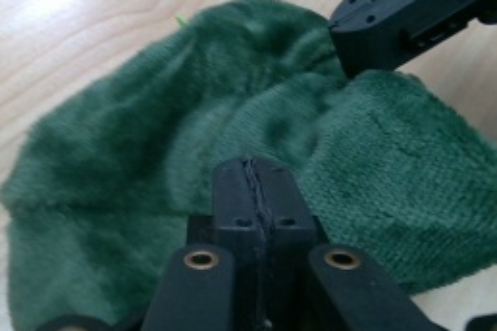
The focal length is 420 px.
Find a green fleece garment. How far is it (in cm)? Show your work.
Location: (424, 195)
Edges: (7, 181), (472, 129)
Apparent size = sqrt((472 - 7)^2 + (181 - 129)^2) = 468 px
True size: about 12.0 cm
Depth = focal length * true size / apparent size = 420 * 12.0 / 468 = 10.8 cm
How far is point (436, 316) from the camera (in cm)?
17.7
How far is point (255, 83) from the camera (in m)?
0.16
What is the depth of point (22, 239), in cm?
11.0
